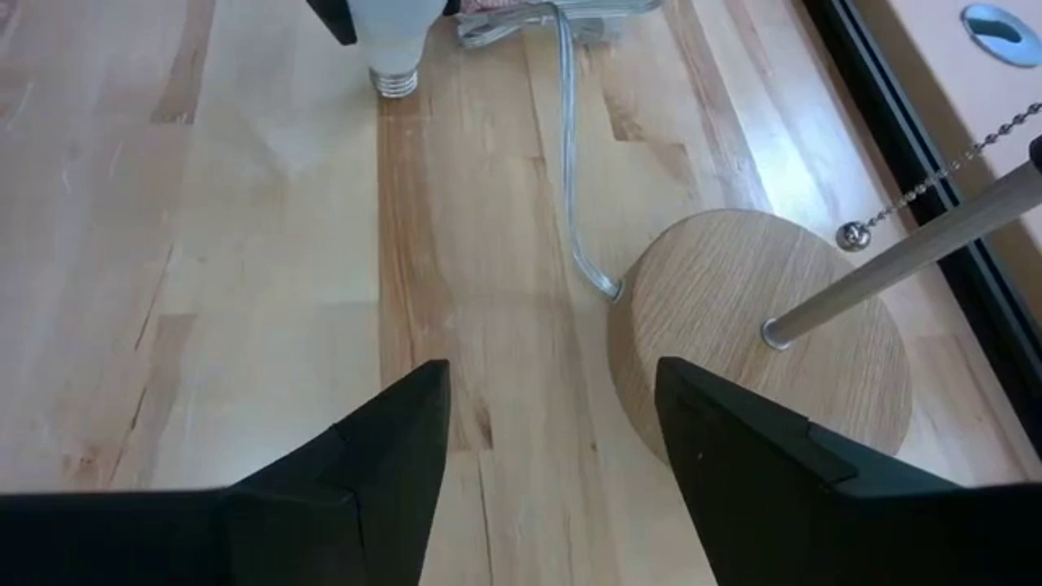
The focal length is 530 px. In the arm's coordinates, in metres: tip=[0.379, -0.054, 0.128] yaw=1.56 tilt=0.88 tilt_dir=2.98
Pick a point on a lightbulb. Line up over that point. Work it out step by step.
Lightbulb: at (396, 34)
Going straight down, the gripper lands at: (487, 480)
Error right in the image ≈ -0.055 m
Error up in the image ≈ 0.181 m
Image right, in the arm's axes = (cos(yaw), sin(yaw)) = (cos(1.56), sin(1.56)) = (0.011, 1.000)
Image up, in the arm's axes = (-sin(yaw), cos(yaw)) = (-1.000, 0.011)
Move = error right × image right + error up × image up = -0.055 × (0.011, 1.000) + 0.181 × (-1.000, 0.011) = (-0.182, -0.053) m
Goal = tip + move = (0.379, -0.054) + (-0.182, -0.053) = (0.197, -0.107) m
Distance to move = √((-0.182)² + (-0.053)²) = 0.190 m
Already lined up (within 0.02 m)? 0.190 ≥ 0.02, so no
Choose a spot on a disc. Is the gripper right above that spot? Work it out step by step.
Disc: at (733, 267)
Going straight down, the gripper lands at: (487, 480)
Error right in the image ≈ 0.111 m
Error up in the image ≈ 0.094 m
Image right, in the arm's axes = (cos(yaw), sin(yaw)) = (cos(1.56), sin(1.56)) = (0.011, 1.000)
Image up, in the arm's axes = (-sin(yaw), cos(yaw)) = (-1.000, 0.011)
Move = error right × image right + error up × image up = 0.111 × (0.011, 1.000) + 0.094 × (-1.000, 0.011) = (-0.093, 0.112) m
Goal = tip + move = (0.379, -0.054) + (-0.093, 0.112) = (0.286, 0.058) m
Distance to move = √((-0.093)² + 0.112²) = 0.146 m
Lined up (within 0.02 m)? 0.146 ≥ 0.02, so no
